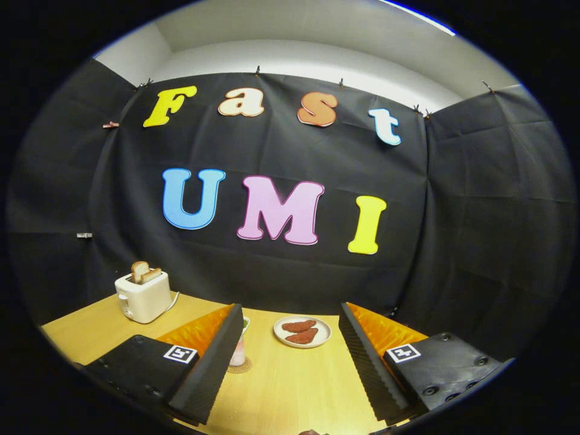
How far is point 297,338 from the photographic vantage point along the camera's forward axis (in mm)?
520

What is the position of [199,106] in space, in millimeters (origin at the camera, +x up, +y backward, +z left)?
(679, -804, 478)

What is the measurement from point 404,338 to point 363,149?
37.54 inches

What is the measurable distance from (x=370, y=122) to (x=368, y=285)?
950 mm

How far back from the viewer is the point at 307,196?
827 millimetres

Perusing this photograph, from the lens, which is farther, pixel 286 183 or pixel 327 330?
pixel 286 183

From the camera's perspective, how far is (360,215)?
2.778ft

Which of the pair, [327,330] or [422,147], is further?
[422,147]

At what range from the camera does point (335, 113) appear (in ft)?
2.828

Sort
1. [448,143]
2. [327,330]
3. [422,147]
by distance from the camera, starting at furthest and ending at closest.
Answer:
[422,147] > [448,143] > [327,330]

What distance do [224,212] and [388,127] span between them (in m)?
0.977

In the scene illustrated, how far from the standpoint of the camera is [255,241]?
808 mm

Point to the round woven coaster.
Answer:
[240, 368]

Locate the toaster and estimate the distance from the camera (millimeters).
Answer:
(143, 296), 438 millimeters

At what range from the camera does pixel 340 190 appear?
843 millimetres

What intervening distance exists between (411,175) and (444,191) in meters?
0.209

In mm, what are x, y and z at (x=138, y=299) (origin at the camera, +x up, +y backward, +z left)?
(-278, -419, 467)

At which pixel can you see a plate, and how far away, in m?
[302,331], 0.565 m

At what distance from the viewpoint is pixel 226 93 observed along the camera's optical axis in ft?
2.678

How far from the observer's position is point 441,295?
65.8 centimetres
